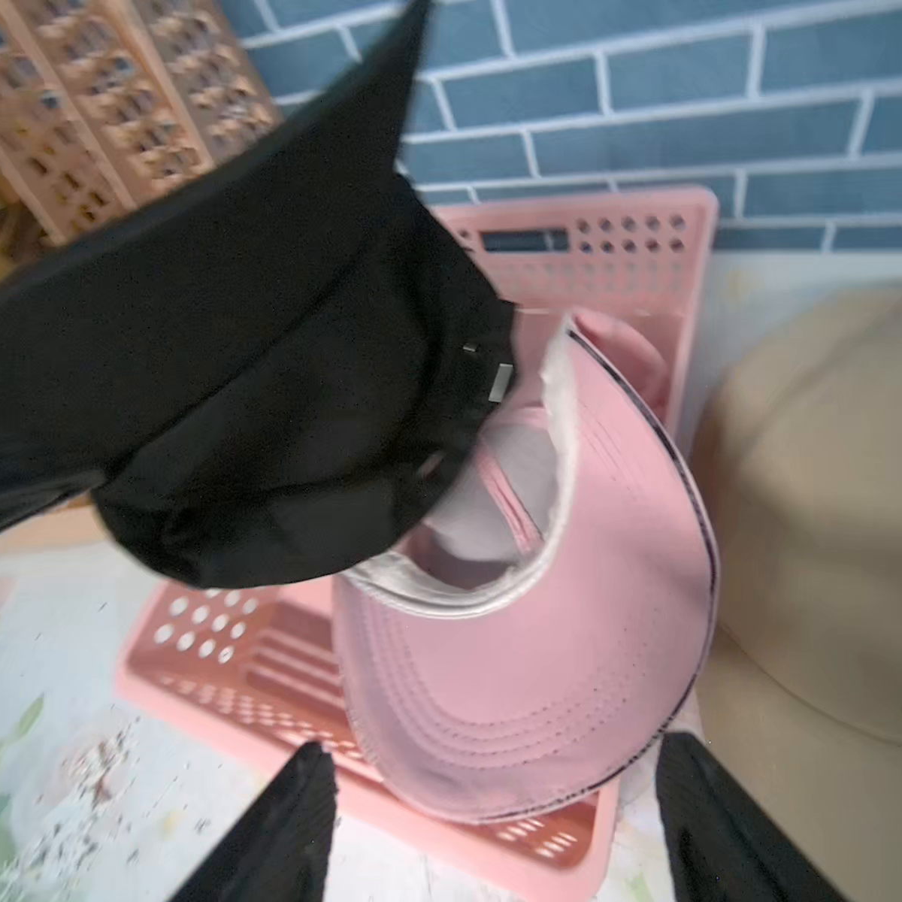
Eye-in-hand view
How much left-right adjustment before the fingers are lined up with the pink cap at (522, 679) in centimetres? Tell me briefly. Just about 1.4 centimeters to the right.
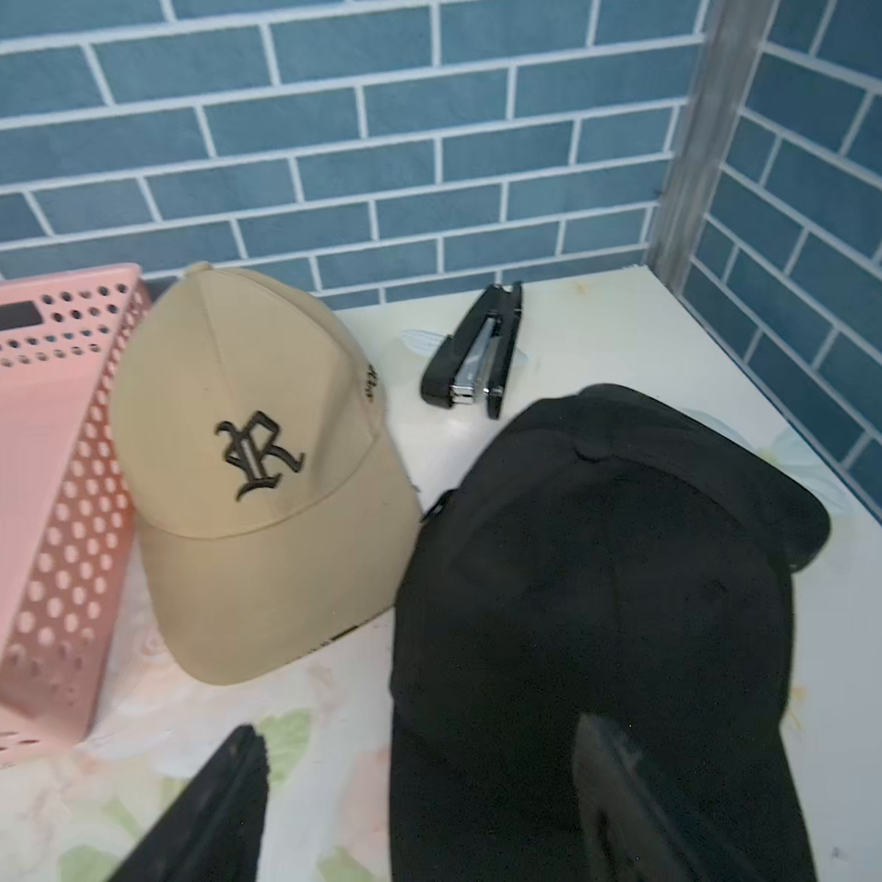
How much left-right adjustment before the fingers are lined up with the black cap at (598, 571) in centimetres? Tell me briefly. Just about 7.2 centimeters to the right.
